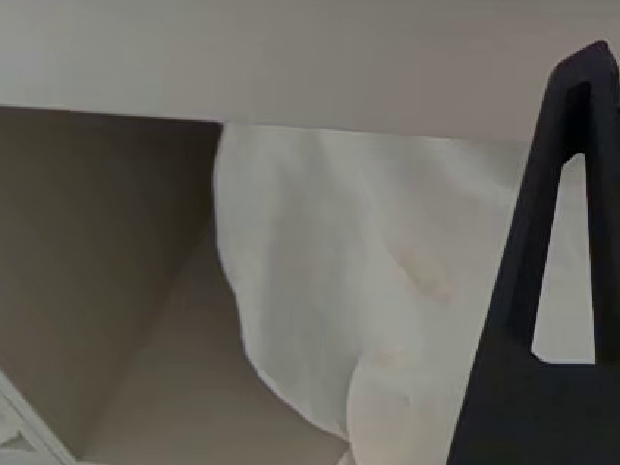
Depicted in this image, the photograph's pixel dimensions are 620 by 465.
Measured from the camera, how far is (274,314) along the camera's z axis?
687 millimetres

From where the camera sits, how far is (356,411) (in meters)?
0.72

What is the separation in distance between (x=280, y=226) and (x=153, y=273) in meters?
0.27

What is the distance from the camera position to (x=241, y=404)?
802 mm

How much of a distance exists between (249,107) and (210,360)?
1.497ft

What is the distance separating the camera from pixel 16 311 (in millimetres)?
721

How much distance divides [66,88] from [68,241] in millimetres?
336

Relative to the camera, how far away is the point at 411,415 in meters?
0.69

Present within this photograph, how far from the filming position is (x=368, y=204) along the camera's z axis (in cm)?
59.7

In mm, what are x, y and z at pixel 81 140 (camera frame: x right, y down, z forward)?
(-165, -71, 758)

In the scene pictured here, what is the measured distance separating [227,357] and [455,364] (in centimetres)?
23.8

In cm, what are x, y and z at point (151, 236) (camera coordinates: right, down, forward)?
(-12.9, 0.1, 86.1)

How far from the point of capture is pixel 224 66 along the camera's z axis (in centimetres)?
39.2

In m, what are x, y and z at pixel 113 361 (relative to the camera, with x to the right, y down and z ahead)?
(-0.151, 0.100, 0.834)

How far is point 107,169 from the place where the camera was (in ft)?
2.61

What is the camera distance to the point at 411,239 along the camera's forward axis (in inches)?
23.76
